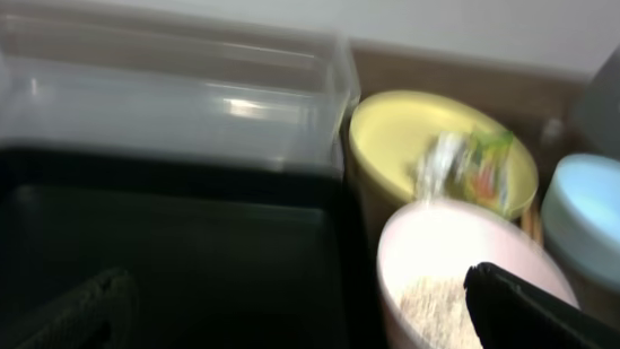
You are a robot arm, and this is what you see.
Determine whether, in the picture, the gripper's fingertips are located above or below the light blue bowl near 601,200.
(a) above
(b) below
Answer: (b)
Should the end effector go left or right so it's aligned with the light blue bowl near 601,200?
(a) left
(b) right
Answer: (b)
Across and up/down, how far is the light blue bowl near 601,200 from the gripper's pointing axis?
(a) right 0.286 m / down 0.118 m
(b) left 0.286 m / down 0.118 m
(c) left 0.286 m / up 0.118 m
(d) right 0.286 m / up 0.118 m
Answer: (a)
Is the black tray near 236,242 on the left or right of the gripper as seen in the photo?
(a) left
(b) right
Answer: (a)
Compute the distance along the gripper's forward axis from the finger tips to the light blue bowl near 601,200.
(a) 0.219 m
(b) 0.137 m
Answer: (a)
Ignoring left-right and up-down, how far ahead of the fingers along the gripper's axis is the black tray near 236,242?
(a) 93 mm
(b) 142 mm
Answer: (b)
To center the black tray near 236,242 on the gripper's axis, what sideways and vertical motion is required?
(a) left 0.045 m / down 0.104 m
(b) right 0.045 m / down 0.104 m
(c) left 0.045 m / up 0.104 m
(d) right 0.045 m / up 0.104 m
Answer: (a)
